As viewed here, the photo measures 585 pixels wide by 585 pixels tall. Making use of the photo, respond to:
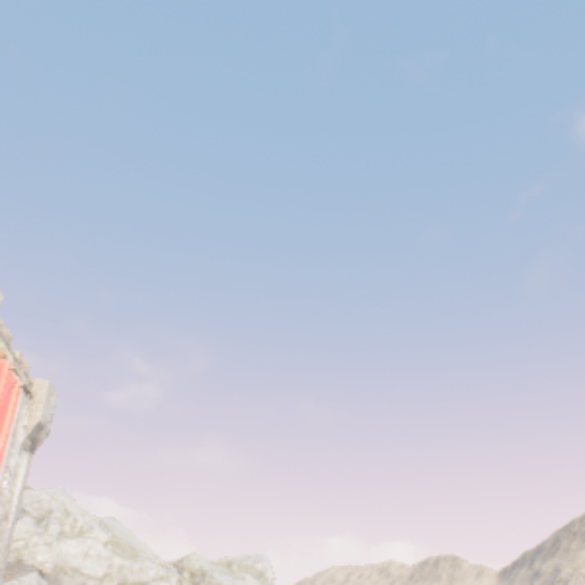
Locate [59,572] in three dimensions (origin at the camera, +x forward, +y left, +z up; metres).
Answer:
(32.14, 12.10, -14.88)

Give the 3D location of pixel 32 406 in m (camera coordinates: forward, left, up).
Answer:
(26.48, 10.59, -4.96)

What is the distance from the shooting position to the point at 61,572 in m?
32.2

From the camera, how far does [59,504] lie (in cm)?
3721

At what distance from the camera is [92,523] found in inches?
1440

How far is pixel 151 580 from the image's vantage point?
119 feet

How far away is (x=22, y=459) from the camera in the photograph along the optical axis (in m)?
25.8

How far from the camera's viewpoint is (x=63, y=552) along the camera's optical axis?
32.8m

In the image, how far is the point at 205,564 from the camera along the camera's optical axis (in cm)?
3978

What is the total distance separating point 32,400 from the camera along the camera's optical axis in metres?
26.6

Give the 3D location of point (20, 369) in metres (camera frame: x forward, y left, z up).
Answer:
(25.13, 10.38, -3.25)

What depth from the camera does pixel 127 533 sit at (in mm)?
41302
